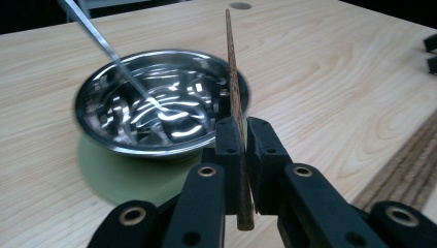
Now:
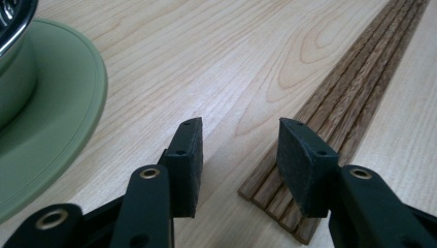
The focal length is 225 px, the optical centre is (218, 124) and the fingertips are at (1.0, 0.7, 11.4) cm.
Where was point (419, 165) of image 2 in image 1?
out of view
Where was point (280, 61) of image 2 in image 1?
[363, 135]
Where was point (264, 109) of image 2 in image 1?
[356, 164]
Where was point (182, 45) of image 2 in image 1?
[295, 114]
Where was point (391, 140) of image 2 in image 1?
out of view
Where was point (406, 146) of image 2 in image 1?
out of view
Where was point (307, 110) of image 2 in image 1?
[381, 176]
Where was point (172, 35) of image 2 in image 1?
[287, 107]
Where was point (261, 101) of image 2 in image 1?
[353, 159]
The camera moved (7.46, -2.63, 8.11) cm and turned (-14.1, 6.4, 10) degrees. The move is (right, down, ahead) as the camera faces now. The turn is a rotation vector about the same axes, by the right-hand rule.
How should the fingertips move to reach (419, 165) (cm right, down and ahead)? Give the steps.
Match in image 1: out of view, so can't triangulate
Estimated depth ~ 11.9 cm
Right of the camera ~ 10.8 cm
Down from the camera ~ 2.2 cm
Offset = (right, down, depth) - fingertips = (10.8, 2.2, 11.9) - (1.0, 0.7, 11.4) = (9.8, 1.5, 0.5) cm
Would closing now pinch that exact spot? no
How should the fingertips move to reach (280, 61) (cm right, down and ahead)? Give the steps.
Match in image 1: (363, 135)
Lens distortion: small
Corrected for the turn = (363, 135) rotated by (14.1, -6.4, -10) degrees = (328, 58)
Shift in x = 328 - 280 = 48 px
Pixels from centre = 328 - 218 = 110 px
Depth = (focal length * move right - pixels from centre * move ahead) / shift = (225 * 7.46 - 110 * 8.11) / 48 = (1678.5 - 892.1) / 48 = 786.4 / 48 = 16.4 cm
Right of the camera = (x - centre x) * depth / focal length = (280 - 218) * 16.4 / 225 = 4.5 cm
Down from the camera = (y - centre y) * depth / focal length = (61 - 124) * 16.4 / 225 = -4.6 cm
Offset = (right, down, depth) - fingertips = (4.5, -4.6, 16.4) - (1.0, 0.7, 11.4) = (3.5, -5.3, 5.0) cm
Would closing now pinch that exact spot? no
